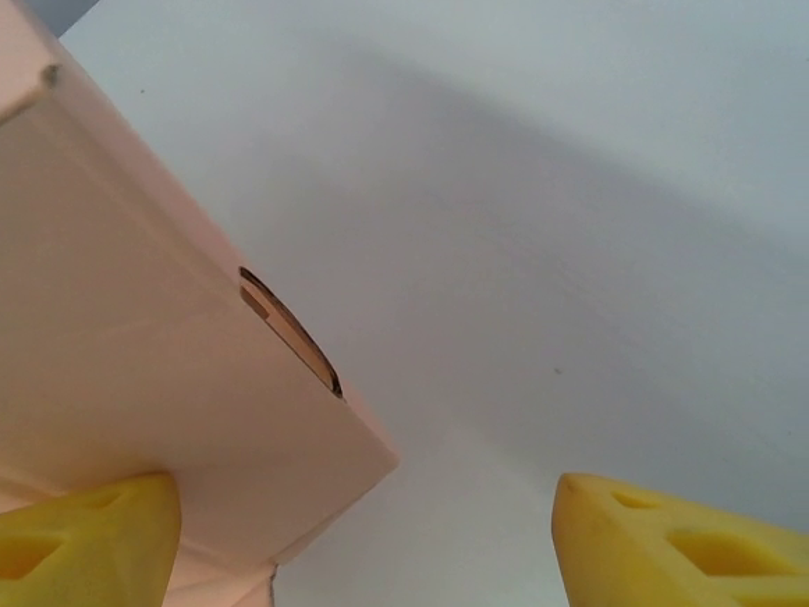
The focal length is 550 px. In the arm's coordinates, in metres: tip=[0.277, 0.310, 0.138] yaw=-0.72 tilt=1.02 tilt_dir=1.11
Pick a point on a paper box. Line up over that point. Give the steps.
Paper box: pixel (102, 341)
Where the gripper would land: (504, 543)
Gap right in the image ≈ -0.018 m
Gap up in the image ≈ 0.013 m
Image right, in the arm's axes = (cos(yaw), sin(yaw)) = (cos(-0.72), sin(-0.72)) = (0.752, -0.659)
Image up, in the arm's axes = (-sin(yaw), cos(yaw)) = (0.659, 0.752)
Move = gap right × image right + gap up × image up = -0.018 × (0.752, -0.659) + 0.013 × (0.659, 0.752) = (-0.005, 0.022) m
Goal = tip + move = (0.277, 0.310) + (-0.005, 0.022) = (0.272, 0.332) m
Distance to move = √((-0.005)² + 0.022²) = 0.023 m
Already lined up (within 0.02 m)? 0.023 ≥ 0.02, so no
